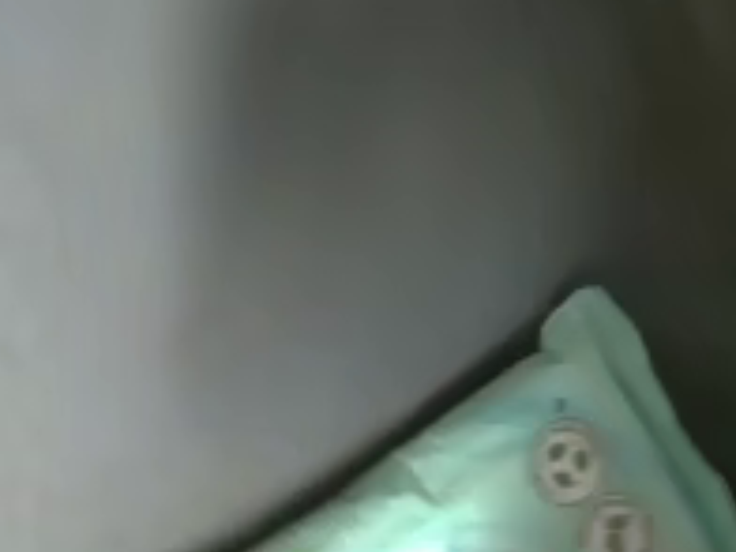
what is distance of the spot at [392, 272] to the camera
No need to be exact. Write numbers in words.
Nine inches
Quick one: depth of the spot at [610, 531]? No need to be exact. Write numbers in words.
Eight inches
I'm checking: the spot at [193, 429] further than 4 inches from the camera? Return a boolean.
True
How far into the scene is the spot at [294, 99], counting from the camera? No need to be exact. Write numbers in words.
Eight inches
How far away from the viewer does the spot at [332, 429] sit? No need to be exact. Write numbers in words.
Nine inches
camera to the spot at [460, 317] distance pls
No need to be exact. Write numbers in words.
Nine inches
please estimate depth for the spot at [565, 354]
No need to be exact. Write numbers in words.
Nine inches
